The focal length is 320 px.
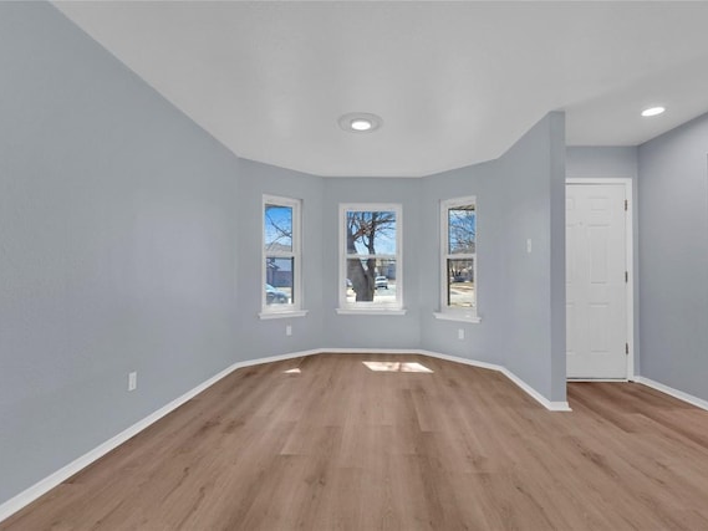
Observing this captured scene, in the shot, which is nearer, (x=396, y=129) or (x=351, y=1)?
(x=351, y=1)

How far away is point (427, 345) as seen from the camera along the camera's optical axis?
4381mm

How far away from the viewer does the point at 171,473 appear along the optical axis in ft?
6.15

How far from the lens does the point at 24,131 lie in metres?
1.63

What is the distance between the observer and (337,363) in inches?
157

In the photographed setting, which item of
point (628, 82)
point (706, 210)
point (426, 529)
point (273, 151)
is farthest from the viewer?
point (273, 151)

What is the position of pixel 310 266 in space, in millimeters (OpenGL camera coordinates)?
(-585, -18, -4499)

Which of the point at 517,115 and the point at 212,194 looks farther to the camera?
the point at 212,194

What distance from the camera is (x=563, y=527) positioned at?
4.52 ft

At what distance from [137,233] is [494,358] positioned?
3.69 m

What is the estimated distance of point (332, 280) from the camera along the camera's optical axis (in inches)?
181

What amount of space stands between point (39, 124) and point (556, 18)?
2678mm

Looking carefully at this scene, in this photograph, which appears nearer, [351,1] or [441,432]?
[351,1]

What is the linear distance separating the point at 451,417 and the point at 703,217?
8.97 ft

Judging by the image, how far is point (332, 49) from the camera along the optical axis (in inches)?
75.5

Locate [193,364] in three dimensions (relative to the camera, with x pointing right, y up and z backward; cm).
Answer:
(-145, -91, -304)

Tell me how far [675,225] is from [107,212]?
4.56m

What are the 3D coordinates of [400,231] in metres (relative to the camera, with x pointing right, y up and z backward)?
(0.66, 0.47, -4.54)

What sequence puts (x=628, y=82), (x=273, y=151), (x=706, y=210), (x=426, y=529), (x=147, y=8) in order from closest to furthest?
(x=426, y=529) < (x=147, y=8) < (x=628, y=82) < (x=706, y=210) < (x=273, y=151)

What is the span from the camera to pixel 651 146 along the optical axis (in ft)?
10.1

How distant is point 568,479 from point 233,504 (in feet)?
5.78

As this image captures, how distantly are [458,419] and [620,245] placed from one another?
255 centimetres

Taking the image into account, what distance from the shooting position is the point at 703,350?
2585 millimetres
